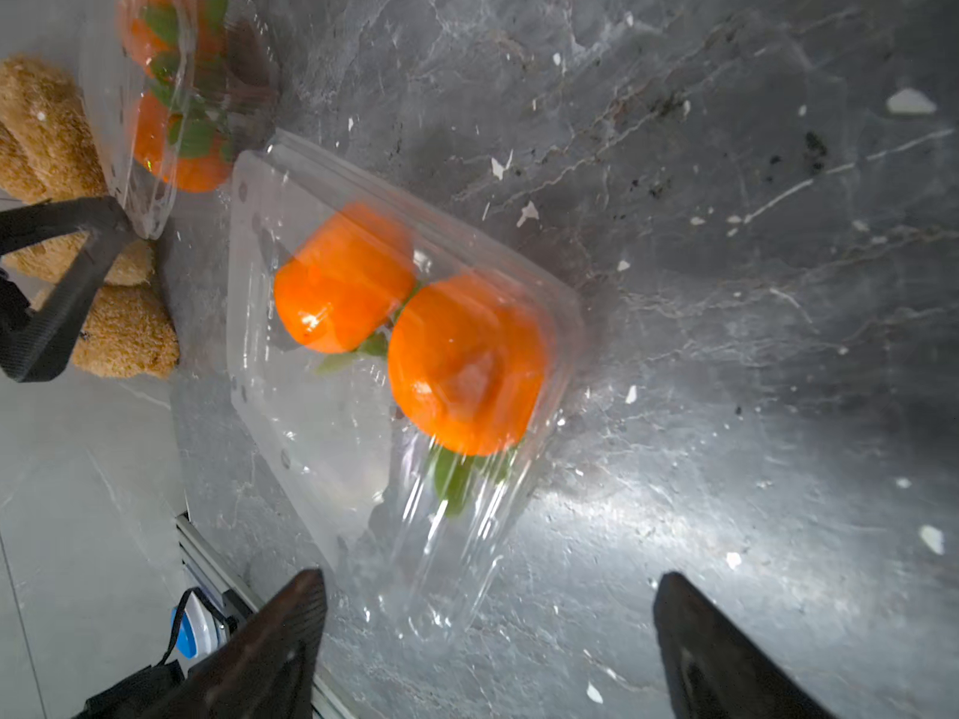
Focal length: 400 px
Coming at the lid @ 177,61 from the side opposite the gripper: is that from the right or left in the image?
left
If each object's y is its pixel distance from the top edge of the image, which is nearer zero, the lid @ 177,61 or the orange @ 345,280?
the lid
